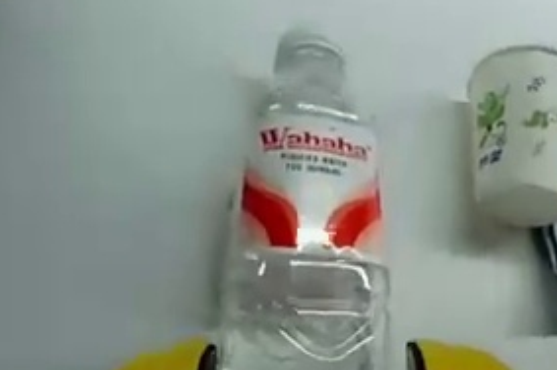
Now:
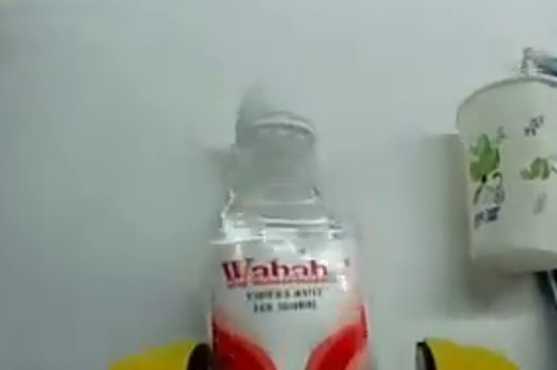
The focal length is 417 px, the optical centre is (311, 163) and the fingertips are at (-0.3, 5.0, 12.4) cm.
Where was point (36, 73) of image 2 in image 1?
[89, 2]
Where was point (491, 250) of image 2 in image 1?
[492, 190]
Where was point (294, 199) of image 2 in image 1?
[327, 95]
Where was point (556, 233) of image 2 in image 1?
[552, 174]
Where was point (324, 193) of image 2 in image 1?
[352, 105]
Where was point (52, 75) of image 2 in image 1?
[104, 5]
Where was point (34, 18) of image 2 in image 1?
out of view
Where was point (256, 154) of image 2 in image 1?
[293, 72]
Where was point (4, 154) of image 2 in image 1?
[50, 63]
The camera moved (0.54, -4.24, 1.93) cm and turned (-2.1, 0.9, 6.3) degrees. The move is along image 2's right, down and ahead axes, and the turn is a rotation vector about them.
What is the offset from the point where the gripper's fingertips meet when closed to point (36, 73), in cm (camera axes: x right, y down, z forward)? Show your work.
Same point in image 1: (89, 2)
Lens distortion: too large to triangulate
Depth ≈ 18.8 cm
Right of the camera ≈ -15.0 cm
Down from the camera ≈ -4.9 cm
From the fingertips = (right, down, depth) - fingertips = (-15.0, -4.9, 18.8) - (-0.3, 5.0, 12.4) = (-14.7, -9.9, 6.4) cm
Between the fingers? no
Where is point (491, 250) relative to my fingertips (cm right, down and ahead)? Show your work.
Same point in image 1: (492, 190)
Lens distortion: too large to triangulate
Depth ≈ 16.8 cm
Right of the camera ≈ 7.9 cm
Down from the camera ≈ 3.8 cm
From the fingertips = (right, down, depth) - fingertips = (7.9, 3.8, 16.8) - (-0.3, 5.0, 12.4) = (8.2, -1.2, 4.4) cm
Between the fingers? no
